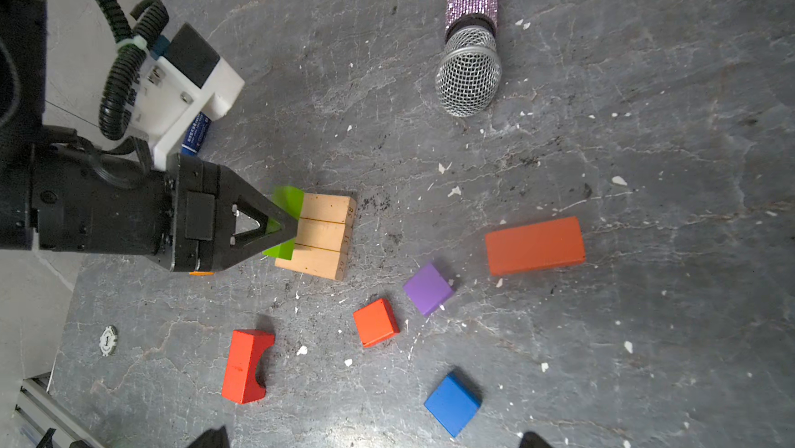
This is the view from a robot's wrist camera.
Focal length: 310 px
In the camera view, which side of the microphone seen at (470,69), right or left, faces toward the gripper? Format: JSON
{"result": "left"}
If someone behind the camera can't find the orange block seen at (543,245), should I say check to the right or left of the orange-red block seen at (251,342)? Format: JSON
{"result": "right"}
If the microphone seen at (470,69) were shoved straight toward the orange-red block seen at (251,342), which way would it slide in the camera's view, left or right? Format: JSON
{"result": "left"}
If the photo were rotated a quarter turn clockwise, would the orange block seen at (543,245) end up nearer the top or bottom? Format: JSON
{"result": "bottom"}
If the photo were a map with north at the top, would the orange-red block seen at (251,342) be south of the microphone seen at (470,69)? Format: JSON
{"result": "yes"}
